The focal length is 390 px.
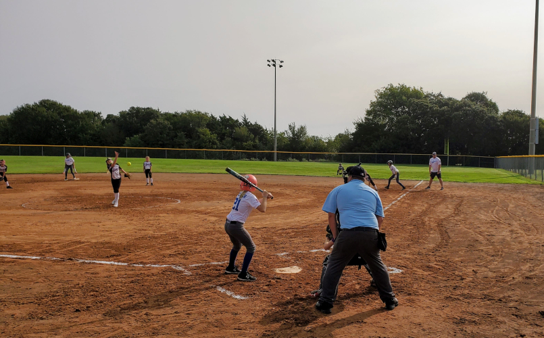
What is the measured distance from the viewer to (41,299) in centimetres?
632

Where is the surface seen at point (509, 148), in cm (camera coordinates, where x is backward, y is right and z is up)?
(-7238, 4375, 379)

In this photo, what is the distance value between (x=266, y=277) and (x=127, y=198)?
14.0 m

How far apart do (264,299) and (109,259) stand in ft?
13.8

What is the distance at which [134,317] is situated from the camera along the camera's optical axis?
568cm

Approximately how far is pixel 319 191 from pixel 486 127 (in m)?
61.7

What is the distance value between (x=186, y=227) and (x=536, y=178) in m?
30.7

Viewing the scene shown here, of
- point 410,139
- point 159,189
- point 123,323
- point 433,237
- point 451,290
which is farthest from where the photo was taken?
point 410,139

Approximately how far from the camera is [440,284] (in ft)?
23.7

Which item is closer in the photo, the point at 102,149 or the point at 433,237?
the point at 433,237

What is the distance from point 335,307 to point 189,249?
4.71 meters

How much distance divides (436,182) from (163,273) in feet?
92.2

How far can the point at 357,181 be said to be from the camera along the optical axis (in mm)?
6148

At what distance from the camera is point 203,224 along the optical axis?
13203 mm

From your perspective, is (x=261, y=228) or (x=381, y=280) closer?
(x=381, y=280)

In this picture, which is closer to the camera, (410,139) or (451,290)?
(451,290)

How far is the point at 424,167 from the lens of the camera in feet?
191

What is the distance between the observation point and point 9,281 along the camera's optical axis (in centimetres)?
721

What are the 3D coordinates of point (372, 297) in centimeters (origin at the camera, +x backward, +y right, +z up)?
(-659, 169, -215)

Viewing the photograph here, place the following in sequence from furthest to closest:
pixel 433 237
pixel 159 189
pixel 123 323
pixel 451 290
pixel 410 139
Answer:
pixel 410 139 > pixel 159 189 > pixel 433 237 > pixel 451 290 > pixel 123 323

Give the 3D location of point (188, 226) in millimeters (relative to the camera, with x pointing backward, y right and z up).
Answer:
(-12695, -2682, -1864)

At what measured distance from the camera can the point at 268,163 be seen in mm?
57531

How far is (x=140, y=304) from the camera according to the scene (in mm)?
6176
